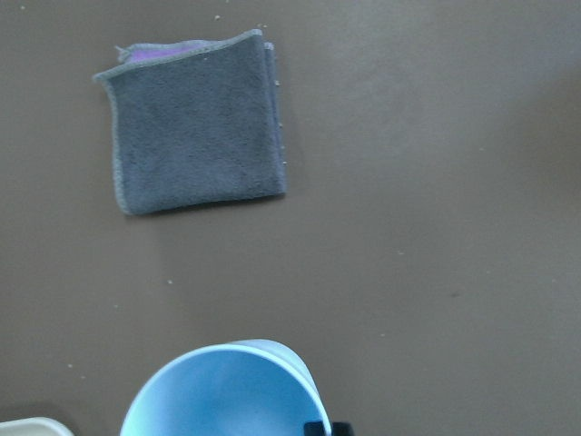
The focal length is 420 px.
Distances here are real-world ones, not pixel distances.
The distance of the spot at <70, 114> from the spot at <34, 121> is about 3 cm.
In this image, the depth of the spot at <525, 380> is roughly 27 cm.
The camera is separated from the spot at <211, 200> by 30 cm.
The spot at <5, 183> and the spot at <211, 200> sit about 17 cm from each other.
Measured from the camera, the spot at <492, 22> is 31 cm away.
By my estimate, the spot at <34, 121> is 34 cm from the camera.
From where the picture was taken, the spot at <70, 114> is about 34 cm away.
